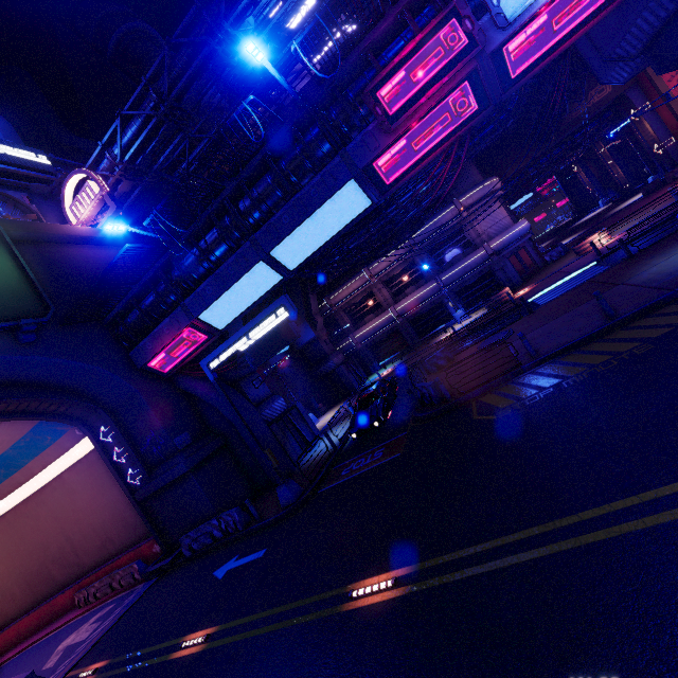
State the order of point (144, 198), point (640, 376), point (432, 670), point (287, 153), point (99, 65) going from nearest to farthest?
point (432, 670) < point (640, 376) < point (287, 153) < point (144, 198) < point (99, 65)

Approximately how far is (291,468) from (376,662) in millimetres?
14195

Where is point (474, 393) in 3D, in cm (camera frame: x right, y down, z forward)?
(529, 214, 1328)

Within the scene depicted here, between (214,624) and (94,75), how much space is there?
52.1 metres

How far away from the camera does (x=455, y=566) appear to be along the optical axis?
638 cm

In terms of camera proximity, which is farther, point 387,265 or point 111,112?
point 111,112

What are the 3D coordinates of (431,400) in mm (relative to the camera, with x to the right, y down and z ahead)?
(4082, 2729, 14930)

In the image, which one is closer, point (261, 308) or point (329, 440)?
point (329, 440)

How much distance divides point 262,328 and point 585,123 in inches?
1613

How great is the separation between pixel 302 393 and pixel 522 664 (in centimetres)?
2751

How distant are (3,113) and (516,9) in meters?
51.6

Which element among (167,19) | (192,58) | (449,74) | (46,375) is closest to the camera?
(449,74)

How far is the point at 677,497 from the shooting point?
5.03m

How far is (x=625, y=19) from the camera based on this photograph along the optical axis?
11.8 metres

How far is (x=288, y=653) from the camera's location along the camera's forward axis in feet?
22.8

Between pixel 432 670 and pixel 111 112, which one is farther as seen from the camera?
pixel 111 112

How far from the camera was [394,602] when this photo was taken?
648 centimetres

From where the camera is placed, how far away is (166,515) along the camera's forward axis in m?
18.2

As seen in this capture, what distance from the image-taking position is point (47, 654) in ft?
55.2

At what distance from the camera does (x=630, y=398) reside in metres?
7.65

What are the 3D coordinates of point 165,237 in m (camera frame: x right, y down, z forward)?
(-7.48, -4.37, 14.65)

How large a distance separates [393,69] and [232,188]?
7300 millimetres

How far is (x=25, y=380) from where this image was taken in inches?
624
